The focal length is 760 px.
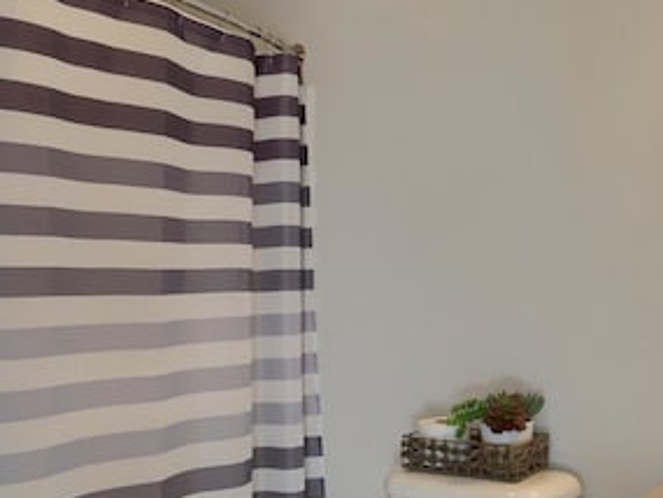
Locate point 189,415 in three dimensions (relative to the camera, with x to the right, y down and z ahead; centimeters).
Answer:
(-34, 41, 189)

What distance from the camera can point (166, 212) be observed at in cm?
186

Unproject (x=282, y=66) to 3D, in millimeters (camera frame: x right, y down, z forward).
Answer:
(-127, -503, 2135)

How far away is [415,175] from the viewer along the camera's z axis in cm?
203

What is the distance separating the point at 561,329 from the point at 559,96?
559 mm

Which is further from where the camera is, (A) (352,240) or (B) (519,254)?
(A) (352,240)

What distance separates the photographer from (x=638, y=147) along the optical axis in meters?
1.66

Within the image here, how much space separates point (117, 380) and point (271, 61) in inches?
37.5

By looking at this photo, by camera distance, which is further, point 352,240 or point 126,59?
point 352,240

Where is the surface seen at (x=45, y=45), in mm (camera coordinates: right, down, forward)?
(-581, -417, 1645)

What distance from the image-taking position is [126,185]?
178 centimetres

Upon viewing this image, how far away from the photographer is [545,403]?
1.78m

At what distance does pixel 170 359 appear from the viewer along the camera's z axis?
1.86 metres

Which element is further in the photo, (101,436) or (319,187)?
(319,187)

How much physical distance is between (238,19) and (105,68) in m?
0.60

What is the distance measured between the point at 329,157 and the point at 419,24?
0.45m

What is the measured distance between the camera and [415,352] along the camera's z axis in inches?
79.6

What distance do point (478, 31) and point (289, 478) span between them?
129 centimetres

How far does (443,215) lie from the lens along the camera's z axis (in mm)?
1980

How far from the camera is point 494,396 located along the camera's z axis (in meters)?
1.81

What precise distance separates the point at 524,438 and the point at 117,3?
53.3 inches
